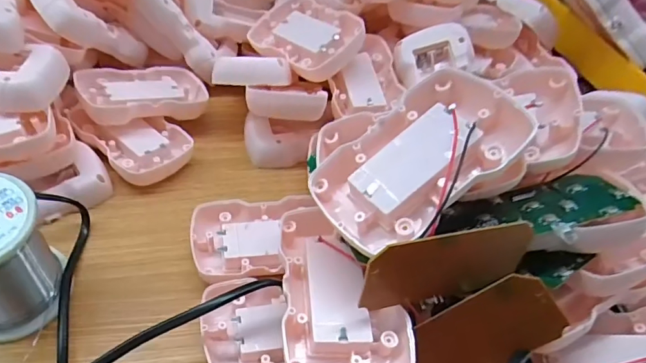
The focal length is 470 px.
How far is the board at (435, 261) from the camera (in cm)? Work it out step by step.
Endpoints: (364, 281), (527, 249)
Real size ≈ 6.9 cm
Apparent size = √((527 − 364)² + (281 − 249)²) = 166 px
Depth = focal length × real size / apparent size = 470 × 6.9 / 166 = 19.5 cm
